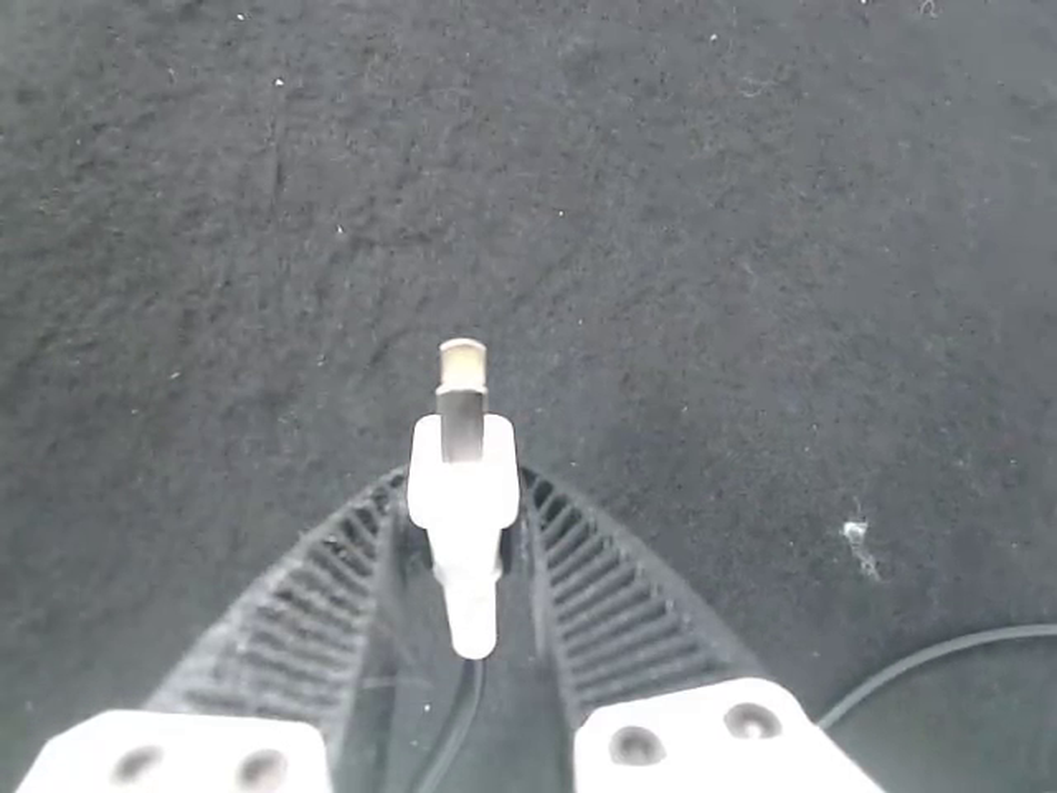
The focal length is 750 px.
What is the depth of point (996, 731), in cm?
17.5
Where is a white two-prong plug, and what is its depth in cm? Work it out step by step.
Pixel: (466, 570)
Opposite edges: (409, 493), (517, 503)
Size in the image = sqrt((517 - 409)^2 + (503 - 493)^2) = 108 px
Real size: about 1.7 cm
Distance from the camera = focal length * real size / size in the image = 750 * 1.7 / 108 = 11.8 cm
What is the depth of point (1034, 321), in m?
0.198
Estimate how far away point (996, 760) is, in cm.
17.4
